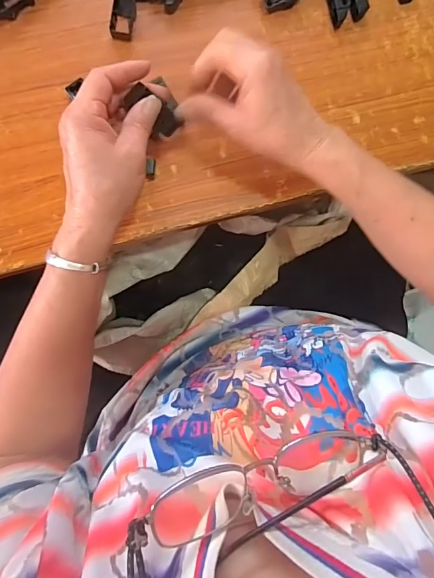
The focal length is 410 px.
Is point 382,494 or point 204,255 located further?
point 204,255

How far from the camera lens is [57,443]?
34.9 cm

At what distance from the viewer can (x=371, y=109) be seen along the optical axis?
453 mm

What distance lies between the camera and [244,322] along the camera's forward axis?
508 millimetres

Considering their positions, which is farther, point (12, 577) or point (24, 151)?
point (24, 151)

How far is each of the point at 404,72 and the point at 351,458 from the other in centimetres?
42.9

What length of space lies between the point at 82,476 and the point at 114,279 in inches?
9.29

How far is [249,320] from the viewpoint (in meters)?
0.507

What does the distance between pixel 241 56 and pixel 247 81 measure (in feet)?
0.067

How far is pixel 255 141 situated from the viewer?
1.113 ft

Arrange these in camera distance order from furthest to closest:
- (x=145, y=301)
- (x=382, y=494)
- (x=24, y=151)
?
(x=145, y=301) > (x=24, y=151) > (x=382, y=494)

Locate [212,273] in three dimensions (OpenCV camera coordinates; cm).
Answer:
(-0.6, -2.4, 62.2)

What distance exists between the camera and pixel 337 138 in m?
0.337

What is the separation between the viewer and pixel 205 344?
471 mm

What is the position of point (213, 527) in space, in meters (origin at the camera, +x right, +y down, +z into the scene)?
(-0.002, 0.122, 0.221)

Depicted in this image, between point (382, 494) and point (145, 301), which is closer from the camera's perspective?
point (382, 494)

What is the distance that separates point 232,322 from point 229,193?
16.4 cm

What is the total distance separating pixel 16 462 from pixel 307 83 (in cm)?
45.9

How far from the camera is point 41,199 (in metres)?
0.425

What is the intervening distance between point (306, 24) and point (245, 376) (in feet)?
1.302

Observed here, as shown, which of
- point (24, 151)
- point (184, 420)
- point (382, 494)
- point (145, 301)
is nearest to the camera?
point (382, 494)

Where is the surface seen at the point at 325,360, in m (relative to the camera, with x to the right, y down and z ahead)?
(0.081, 0.053, 0.308)

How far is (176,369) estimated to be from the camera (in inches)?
18.47
